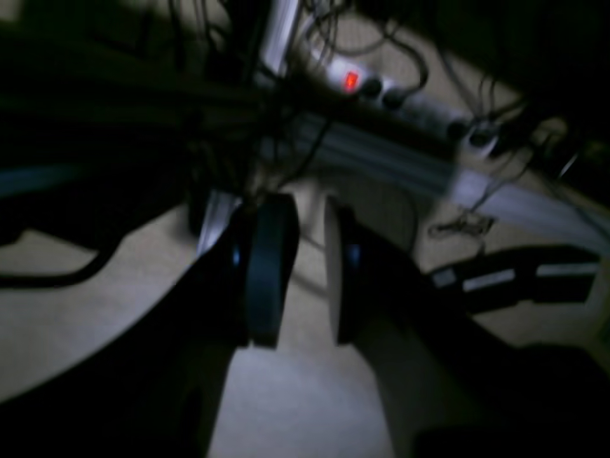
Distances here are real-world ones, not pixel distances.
Q: distance between the point at (555, 194) and the point at (584, 226)? Reply in plain English. Answer: Just about 5.6 centimetres.
From the camera, how far is the point at (589, 214)? Reply in plain English. Answer: 41.2 centimetres from the camera.
How far is the point at (584, 226) from me, looking through this camera? Reply in plain English. Answer: The camera is 41.6 centimetres from the point at (584, 226).
